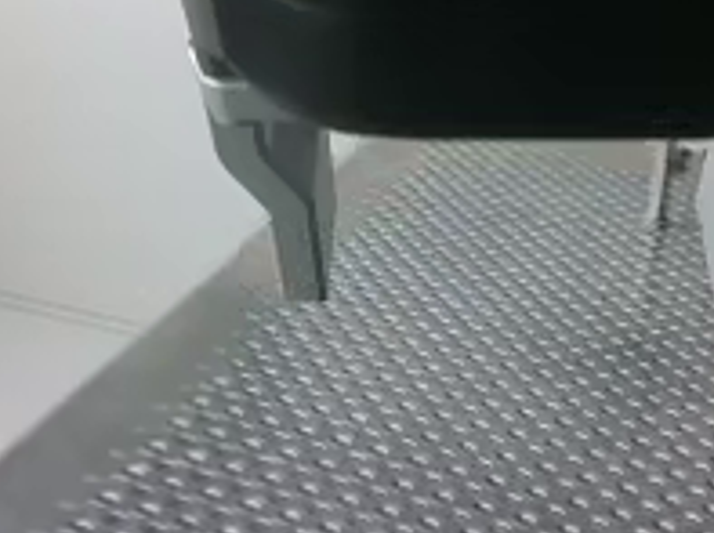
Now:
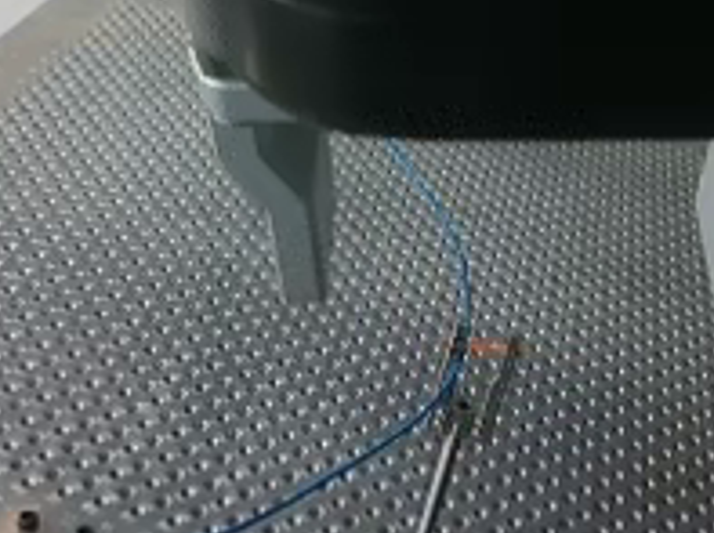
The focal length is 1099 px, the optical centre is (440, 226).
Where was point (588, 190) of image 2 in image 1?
out of view
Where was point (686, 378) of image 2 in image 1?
out of view
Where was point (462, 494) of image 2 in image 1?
out of view
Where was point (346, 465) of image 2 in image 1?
out of view
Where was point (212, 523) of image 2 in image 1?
out of view
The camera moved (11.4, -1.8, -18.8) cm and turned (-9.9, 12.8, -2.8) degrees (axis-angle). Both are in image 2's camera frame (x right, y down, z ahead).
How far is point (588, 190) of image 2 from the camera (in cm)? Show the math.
Match in image 1: out of view, so can't triangulate
Depth ≈ 96.2 cm
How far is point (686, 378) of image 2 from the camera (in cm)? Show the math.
Match in image 1: out of view, so can't triangulate
Depth ≈ 77.4 cm
